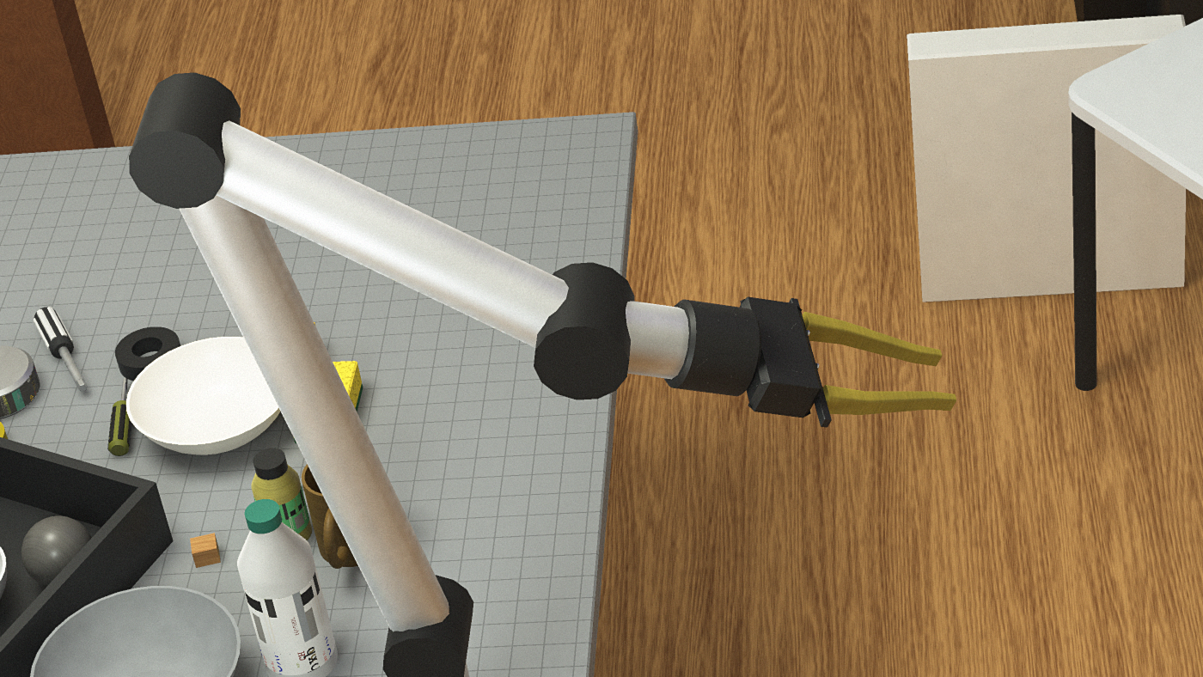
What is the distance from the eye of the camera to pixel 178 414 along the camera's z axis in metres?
2.702

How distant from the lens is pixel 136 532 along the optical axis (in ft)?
8.217

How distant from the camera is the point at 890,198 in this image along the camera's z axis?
12.728 feet

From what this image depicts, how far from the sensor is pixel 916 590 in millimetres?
3251

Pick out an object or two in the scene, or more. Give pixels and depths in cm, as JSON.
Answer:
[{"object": "ball", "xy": [51, 546], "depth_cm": 248.2}]

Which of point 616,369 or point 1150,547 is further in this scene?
point 1150,547

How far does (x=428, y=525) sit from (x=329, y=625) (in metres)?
0.186

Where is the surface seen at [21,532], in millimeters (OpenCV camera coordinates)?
(-558, 186, 2594)

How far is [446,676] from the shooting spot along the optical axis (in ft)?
7.265

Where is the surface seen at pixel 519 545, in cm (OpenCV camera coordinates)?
(-7.6, 19.1, 250.0)

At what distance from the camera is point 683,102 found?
413.5 centimetres

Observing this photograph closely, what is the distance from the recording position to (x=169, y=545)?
255.8cm

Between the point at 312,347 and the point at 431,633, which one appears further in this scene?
the point at 431,633

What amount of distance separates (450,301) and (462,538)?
632 millimetres

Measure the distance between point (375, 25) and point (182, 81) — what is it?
2508mm

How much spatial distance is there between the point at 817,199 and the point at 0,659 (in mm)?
1814

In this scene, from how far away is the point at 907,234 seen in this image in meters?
3.806

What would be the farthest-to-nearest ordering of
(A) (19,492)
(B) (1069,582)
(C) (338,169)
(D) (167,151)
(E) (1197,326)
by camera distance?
(E) (1197,326) → (B) (1069,582) → (C) (338,169) → (A) (19,492) → (D) (167,151)
